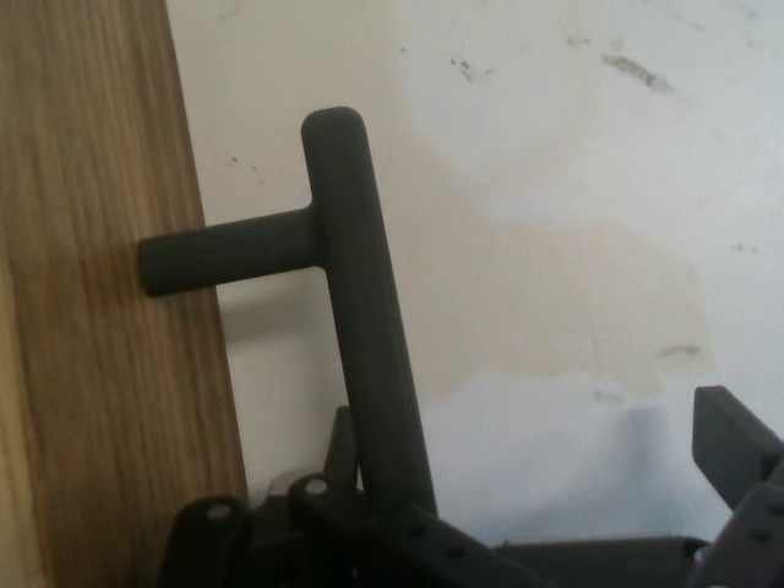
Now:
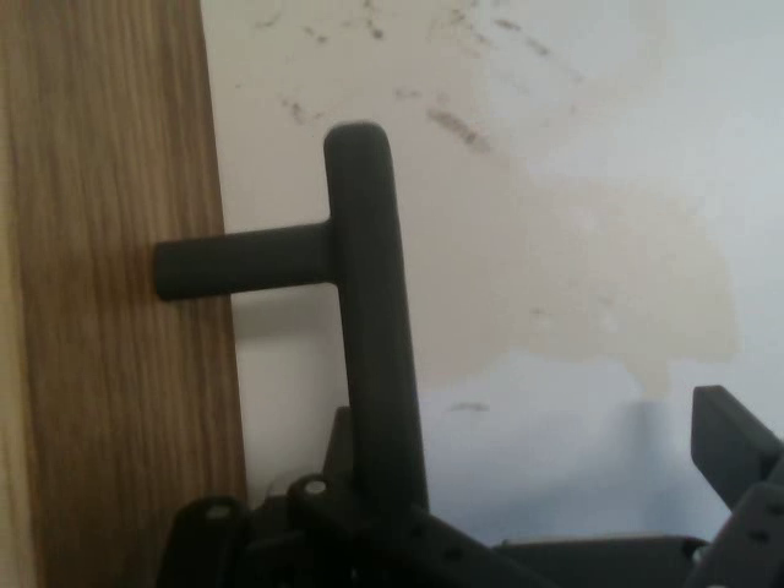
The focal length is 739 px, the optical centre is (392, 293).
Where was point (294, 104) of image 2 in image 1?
[466, 60]
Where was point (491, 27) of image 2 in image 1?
out of view
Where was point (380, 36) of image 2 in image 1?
out of view
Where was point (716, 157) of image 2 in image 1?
out of view
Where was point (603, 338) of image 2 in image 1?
out of view
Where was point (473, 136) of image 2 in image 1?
[656, 76]
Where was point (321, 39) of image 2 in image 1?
out of view
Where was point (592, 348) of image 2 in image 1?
out of view
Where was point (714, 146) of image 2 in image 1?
out of view
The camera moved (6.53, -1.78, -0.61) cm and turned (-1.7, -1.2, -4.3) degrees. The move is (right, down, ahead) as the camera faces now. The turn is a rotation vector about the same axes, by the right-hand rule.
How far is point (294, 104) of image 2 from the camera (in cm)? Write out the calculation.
Match in image 1: (466, 60)
Lens distortion: small
With the camera's turn undone = (466, 60) rotated by (1.7, 1.2, 4.3) degrees = (501, 42)
Disparity in x = 501 - 294 = 207 px
Pixels from centre = 501 - 392 = 109 px
Depth = (focal length · move right - pixels from centre · move ahead) / disparity = (739 · 6.53 - 109 · (-0.61)) / 207 = (4825.67 - (-66.49)) / 207 = 4892.16 / 207 = 23.6 cm
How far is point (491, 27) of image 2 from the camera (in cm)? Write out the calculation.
Match in image 1: out of view, so can't triangulate
Depth by eye ≈ 23.3 cm
